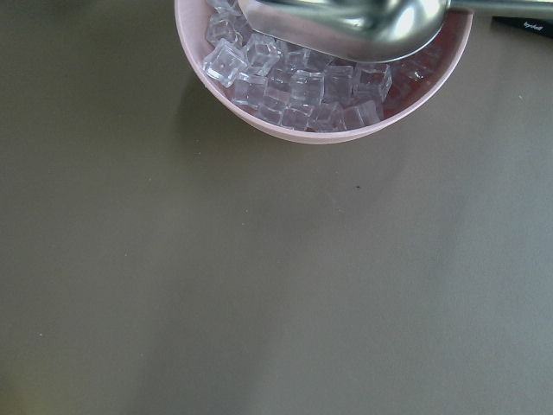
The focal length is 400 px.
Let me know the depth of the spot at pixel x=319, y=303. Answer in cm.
The depth is 32.8 centimetres.

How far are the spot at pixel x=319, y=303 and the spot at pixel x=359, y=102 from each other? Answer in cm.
Estimated: 16.2 centimetres.

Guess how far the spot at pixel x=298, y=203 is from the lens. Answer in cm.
34.2 centimetres from the camera.

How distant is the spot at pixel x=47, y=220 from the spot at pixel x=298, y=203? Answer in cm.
About 21.8 centimetres.

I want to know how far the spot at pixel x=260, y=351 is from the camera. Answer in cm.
Approximately 32.4 centimetres.

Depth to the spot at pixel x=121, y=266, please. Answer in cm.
Roughly 33.8 centimetres.

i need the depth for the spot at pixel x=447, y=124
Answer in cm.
Approximately 34.8 centimetres.

